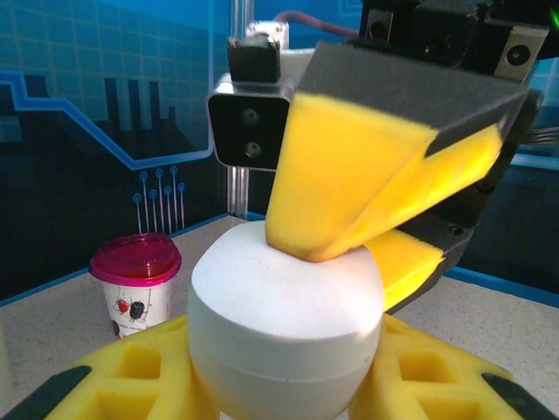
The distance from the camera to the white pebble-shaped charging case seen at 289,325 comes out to 5.4 cm.
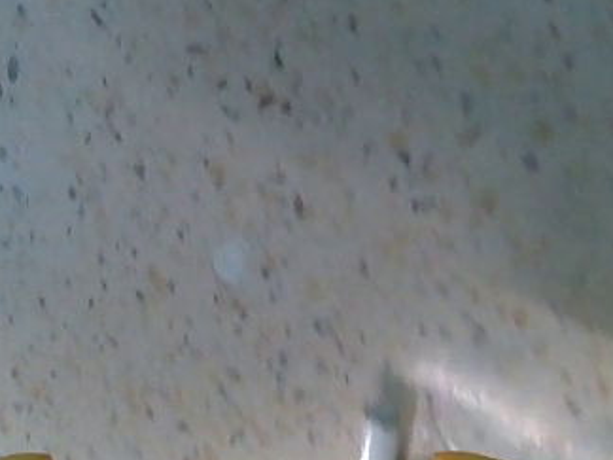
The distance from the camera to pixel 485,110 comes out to 11.2 cm.
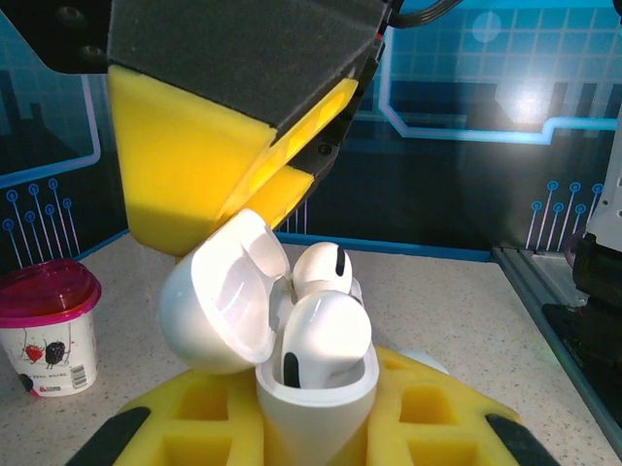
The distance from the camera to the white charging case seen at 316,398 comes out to 5.6 cm.
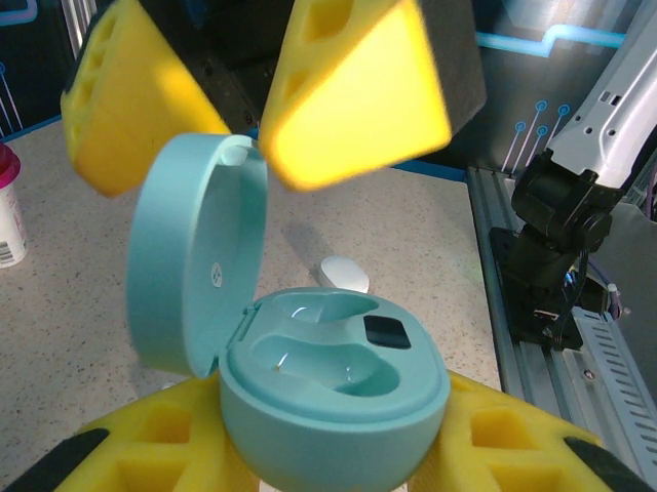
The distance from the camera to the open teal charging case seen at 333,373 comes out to 6.8 cm.
